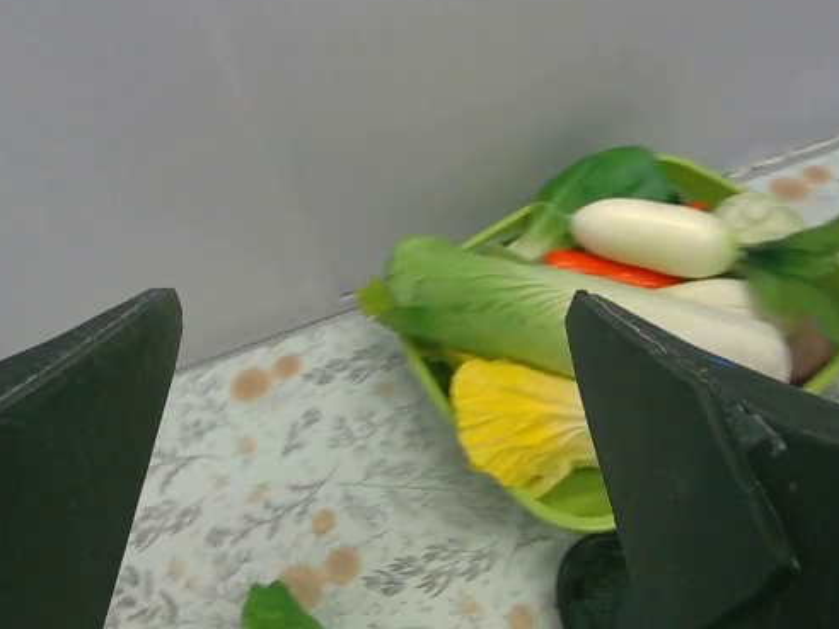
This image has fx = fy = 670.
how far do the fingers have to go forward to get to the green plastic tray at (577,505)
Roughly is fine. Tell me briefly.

Still 8 cm.

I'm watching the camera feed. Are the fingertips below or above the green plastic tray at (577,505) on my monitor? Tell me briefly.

The fingertips appear above the green plastic tray at (577,505) in the image.

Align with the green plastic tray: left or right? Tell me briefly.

Right, no doubt.

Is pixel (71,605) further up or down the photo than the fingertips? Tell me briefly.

In the photo, pixel (71,605) appears further down.

